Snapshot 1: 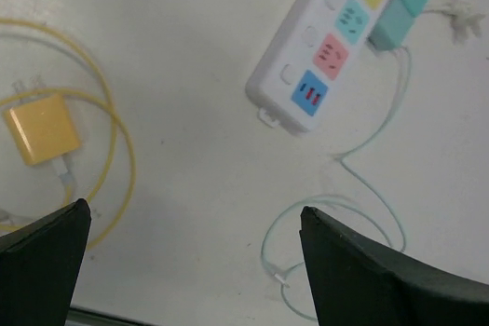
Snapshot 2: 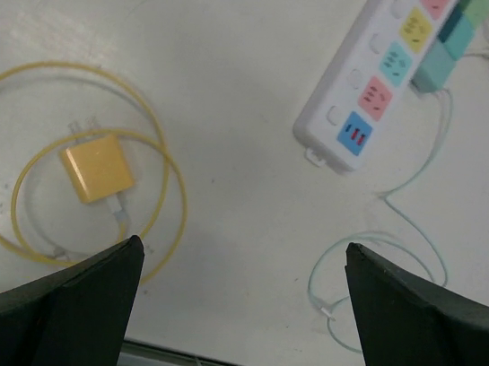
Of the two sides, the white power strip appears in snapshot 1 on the right.
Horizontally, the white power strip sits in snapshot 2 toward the right.
